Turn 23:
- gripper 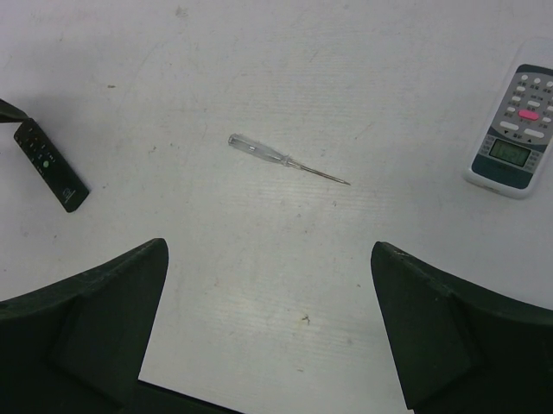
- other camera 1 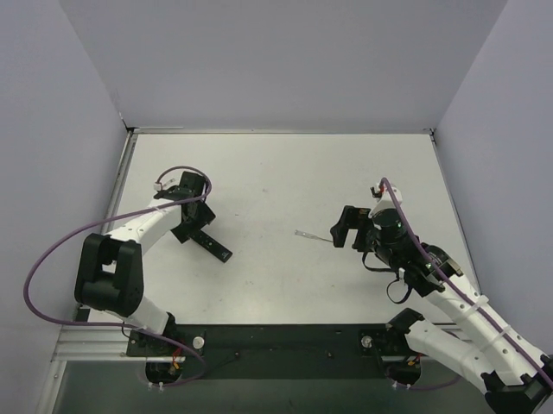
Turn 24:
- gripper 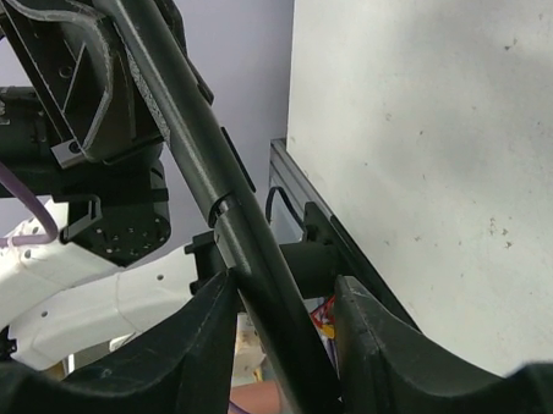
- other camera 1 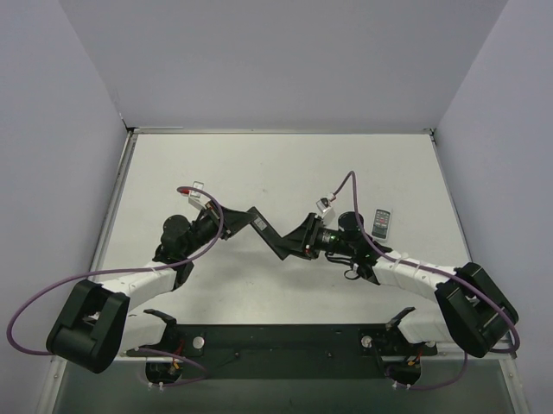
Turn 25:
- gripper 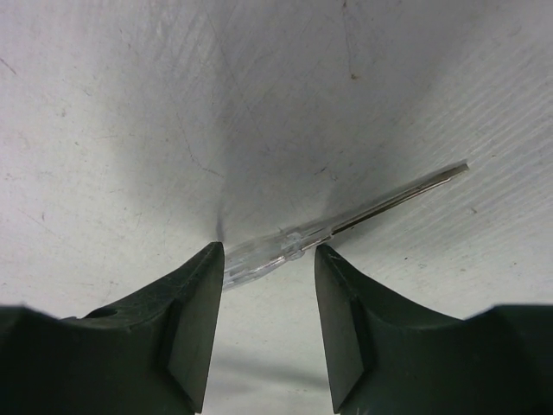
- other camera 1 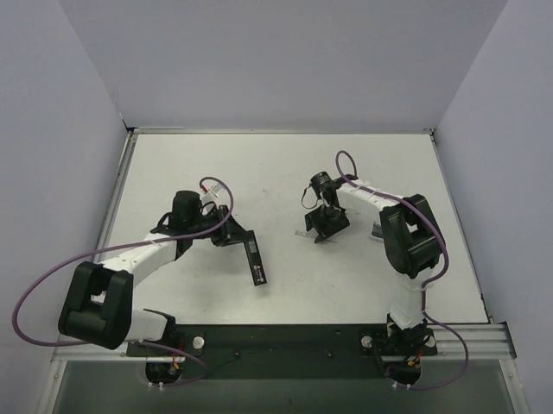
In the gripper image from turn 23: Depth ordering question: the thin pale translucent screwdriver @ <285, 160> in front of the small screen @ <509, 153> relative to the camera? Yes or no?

No.

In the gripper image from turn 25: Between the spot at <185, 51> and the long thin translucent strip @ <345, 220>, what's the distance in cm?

8.1 cm.

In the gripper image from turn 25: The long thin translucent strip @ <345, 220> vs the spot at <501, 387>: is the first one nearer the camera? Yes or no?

No.

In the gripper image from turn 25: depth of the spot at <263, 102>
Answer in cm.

9.7 cm.

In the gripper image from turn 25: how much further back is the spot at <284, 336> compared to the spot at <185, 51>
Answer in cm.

13.9 cm.

